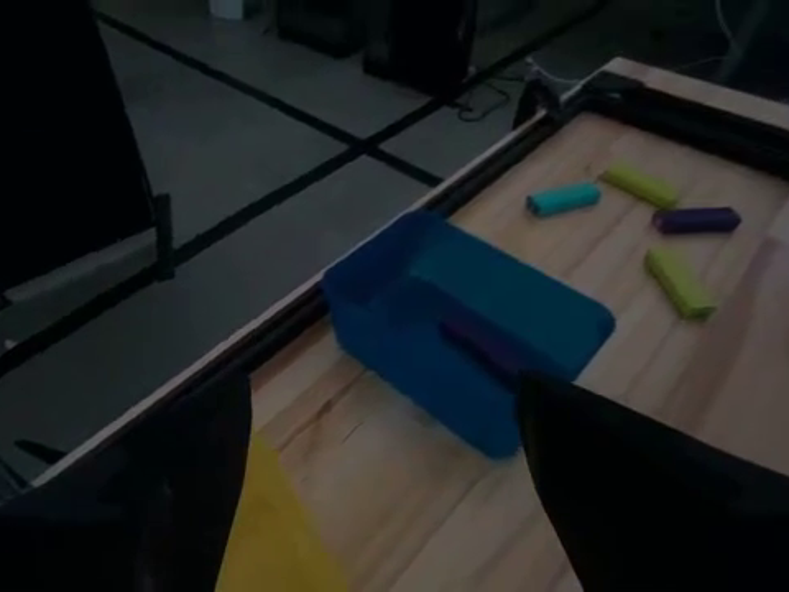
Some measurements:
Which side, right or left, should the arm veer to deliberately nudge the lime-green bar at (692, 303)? right
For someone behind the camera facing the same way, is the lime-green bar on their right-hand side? yes
